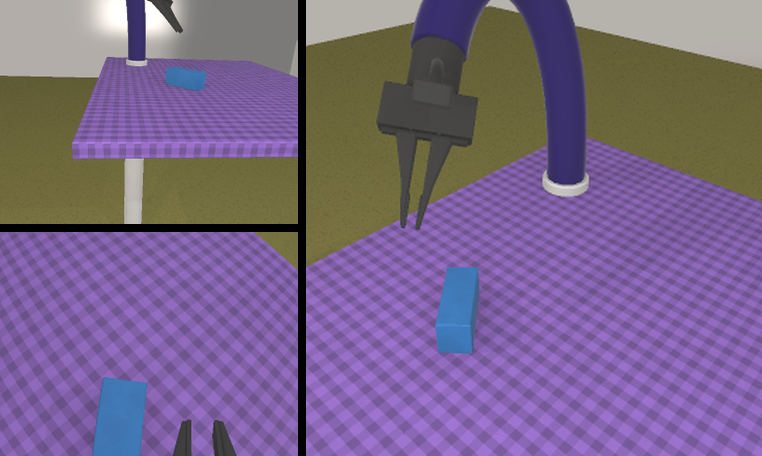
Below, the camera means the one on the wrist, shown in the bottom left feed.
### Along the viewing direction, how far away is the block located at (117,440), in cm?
About 23.3 cm.

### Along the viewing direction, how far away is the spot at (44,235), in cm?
About 38.4 cm.

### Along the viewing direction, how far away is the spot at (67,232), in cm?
About 39.0 cm.

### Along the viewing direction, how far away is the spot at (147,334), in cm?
About 33.2 cm.

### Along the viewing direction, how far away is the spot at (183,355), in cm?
About 32.5 cm.

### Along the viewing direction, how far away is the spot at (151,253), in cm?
About 38.4 cm.

